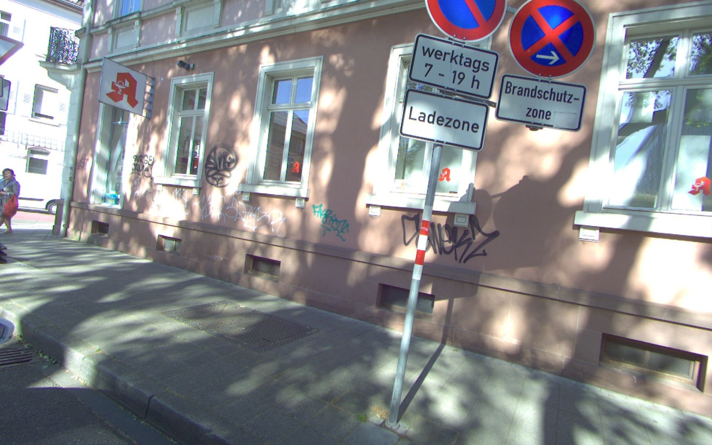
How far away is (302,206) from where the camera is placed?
18.4 feet

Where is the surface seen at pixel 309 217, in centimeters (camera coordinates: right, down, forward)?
(-72, -22, 553)

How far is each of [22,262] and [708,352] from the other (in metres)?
9.53

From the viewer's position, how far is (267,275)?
6008 millimetres

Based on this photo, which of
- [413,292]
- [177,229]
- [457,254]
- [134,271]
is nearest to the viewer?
[457,254]

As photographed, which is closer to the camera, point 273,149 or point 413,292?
point 413,292

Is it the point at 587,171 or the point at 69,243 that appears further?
the point at 69,243

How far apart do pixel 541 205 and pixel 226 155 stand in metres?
5.12

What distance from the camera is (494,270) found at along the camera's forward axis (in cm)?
420

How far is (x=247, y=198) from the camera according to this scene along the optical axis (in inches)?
245

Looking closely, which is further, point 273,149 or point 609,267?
point 273,149

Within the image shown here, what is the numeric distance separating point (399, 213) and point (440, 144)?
2.34 m

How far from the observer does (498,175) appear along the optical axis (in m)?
4.27

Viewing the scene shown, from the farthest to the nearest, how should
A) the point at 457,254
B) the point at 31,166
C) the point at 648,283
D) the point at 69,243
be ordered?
the point at 31,166 > the point at 69,243 > the point at 457,254 > the point at 648,283

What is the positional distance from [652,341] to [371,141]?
3.76m

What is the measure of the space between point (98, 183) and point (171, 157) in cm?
289

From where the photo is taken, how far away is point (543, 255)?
397cm

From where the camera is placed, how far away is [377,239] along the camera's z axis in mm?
4965

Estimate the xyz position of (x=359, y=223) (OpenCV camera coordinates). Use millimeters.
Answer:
(24, -129, 5111)

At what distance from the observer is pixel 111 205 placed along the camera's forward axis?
887 cm

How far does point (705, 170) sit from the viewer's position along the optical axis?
381 cm

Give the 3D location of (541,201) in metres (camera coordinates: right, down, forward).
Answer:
(2.01, -0.33, 4.00)

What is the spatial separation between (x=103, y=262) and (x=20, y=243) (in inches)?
116
